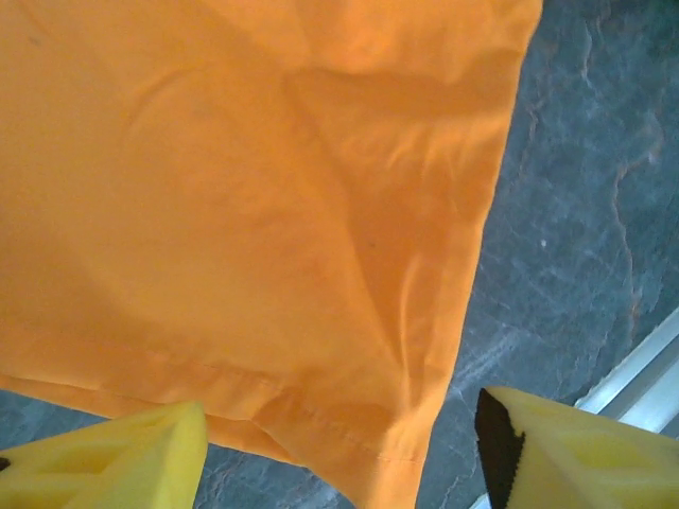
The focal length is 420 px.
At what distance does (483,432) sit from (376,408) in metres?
0.09

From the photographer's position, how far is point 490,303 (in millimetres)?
216

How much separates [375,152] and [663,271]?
0.18 m

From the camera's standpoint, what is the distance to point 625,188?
9.57 inches

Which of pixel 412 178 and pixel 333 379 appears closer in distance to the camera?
pixel 333 379

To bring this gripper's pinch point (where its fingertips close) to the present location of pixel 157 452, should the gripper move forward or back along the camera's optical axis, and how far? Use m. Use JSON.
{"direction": "back", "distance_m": 0.025}

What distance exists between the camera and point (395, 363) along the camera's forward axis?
0.17 metres

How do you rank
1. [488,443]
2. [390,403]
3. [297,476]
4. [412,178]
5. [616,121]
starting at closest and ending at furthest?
[488,443] → [390,403] → [297,476] → [412,178] → [616,121]

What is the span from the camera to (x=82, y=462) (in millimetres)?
71

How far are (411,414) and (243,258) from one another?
3.78 inches

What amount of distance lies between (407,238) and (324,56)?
0.11 metres

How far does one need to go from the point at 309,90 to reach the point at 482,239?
0.12 metres

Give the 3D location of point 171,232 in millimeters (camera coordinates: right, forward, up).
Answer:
(-73, 185, 10)

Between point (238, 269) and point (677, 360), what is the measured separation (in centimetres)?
24.0

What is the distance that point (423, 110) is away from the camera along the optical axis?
219 millimetres

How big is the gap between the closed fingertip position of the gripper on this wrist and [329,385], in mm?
83

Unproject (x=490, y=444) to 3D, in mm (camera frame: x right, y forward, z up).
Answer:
(31, 82, -37)

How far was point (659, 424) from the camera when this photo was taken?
216 millimetres

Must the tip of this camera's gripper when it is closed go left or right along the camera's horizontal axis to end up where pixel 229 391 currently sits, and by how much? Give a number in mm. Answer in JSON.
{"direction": "left", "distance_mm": 47}

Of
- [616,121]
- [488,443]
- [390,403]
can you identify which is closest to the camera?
[488,443]

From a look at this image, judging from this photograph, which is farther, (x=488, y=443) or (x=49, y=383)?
(x=49, y=383)

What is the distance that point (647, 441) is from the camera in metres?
0.07

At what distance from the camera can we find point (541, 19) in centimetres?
25.6

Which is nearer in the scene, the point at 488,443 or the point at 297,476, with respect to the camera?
the point at 488,443

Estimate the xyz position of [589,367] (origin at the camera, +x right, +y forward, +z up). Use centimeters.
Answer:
(13.5, 21.9, -5.9)

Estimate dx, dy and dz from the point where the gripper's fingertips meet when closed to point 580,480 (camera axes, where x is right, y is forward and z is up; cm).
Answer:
(3.2, -3.7, 0.4)

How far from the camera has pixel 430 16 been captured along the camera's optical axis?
0.761 feet
